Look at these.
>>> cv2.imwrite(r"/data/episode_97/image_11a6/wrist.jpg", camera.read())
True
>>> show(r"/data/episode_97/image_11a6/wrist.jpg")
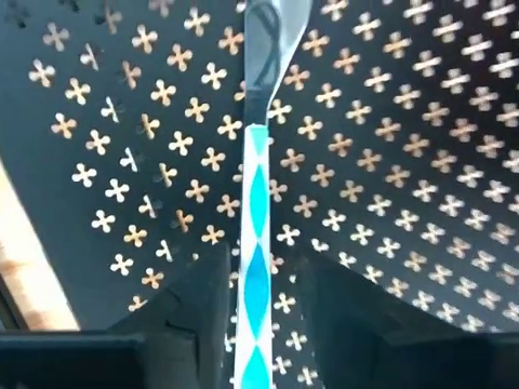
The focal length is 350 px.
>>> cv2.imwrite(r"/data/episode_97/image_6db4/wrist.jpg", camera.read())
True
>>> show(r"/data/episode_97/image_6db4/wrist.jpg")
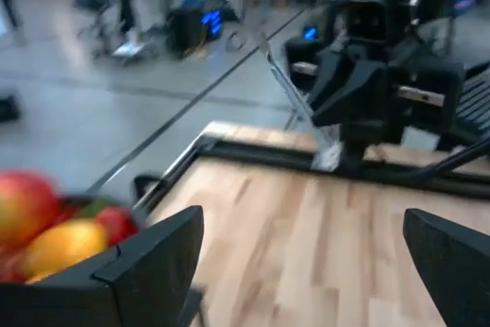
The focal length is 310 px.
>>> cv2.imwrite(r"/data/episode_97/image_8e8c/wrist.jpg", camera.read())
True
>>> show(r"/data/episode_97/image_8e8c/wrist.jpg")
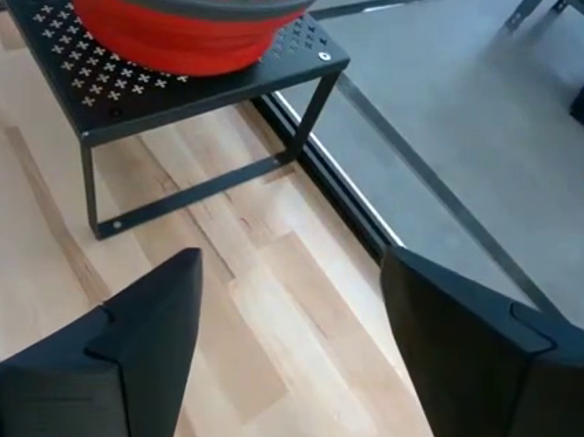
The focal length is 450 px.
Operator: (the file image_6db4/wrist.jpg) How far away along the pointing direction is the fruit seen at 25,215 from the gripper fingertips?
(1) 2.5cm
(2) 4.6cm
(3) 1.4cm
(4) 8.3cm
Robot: (4) 8.3cm
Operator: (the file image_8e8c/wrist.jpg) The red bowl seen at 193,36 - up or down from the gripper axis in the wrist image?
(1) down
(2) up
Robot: (2) up
